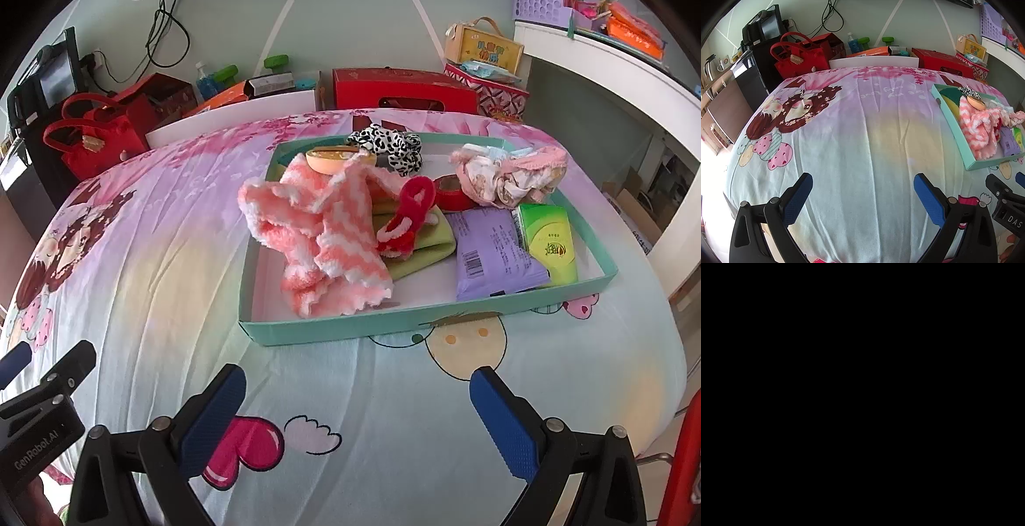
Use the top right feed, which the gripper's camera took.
- For this image, is the camera closer to point (830, 55) or not, when compared with the cartoon-print bedsheet at (842, 125)?
- no
- For this image, is the camera closer to point (831, 237) or not, when compared with the tray at (958, 139)?
- yes
- For this image, is the camera closer to point (821, 125) or not, when compared with point (886, 143)?
- no
- Find the distance between point (829, 142) and the camera. Answer in cm.
- 20.8cm
